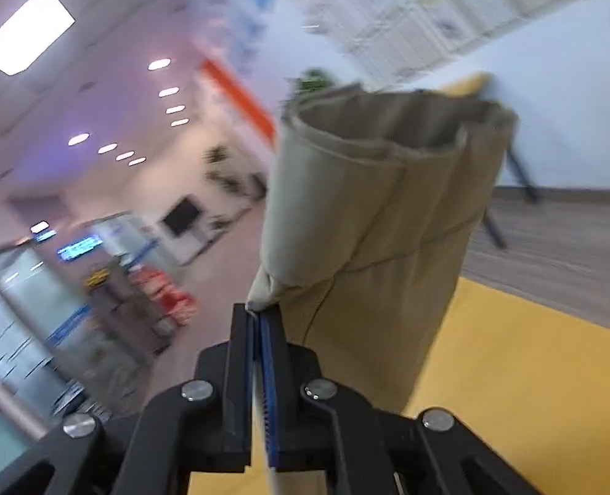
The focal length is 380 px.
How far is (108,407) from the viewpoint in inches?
114.80

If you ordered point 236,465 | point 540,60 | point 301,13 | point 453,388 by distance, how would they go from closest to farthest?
point 236,465 < point 453,388 < point 540,60 < point 301,13

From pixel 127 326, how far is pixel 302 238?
16.111ft

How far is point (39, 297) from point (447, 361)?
3864 millimetres

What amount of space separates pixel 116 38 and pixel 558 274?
3874 mm

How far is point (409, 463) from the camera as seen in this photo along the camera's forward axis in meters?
0.07

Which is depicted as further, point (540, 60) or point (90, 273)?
point (90, 273)

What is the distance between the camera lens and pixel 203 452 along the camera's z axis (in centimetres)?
6.7

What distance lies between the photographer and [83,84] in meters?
3.08

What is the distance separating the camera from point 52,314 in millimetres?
3098

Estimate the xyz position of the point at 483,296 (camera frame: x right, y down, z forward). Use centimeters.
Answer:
(27.4, 7.8, 52.5)

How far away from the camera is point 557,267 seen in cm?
132.5

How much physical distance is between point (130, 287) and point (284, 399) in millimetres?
5094

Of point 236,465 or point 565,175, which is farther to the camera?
point 565,175

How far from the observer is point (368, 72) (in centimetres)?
215.7

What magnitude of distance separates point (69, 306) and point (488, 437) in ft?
13.84

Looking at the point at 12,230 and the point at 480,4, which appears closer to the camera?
the point at 480,4

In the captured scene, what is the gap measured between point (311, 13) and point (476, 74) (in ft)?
3.85

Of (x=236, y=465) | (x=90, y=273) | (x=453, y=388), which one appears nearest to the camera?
(x=236, y=465)

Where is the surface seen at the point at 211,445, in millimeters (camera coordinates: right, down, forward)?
(-18, 41, 68)

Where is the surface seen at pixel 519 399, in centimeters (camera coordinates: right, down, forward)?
(24.5, 17.2, 34.8)

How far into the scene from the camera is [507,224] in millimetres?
1786

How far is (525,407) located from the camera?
332 millimetres
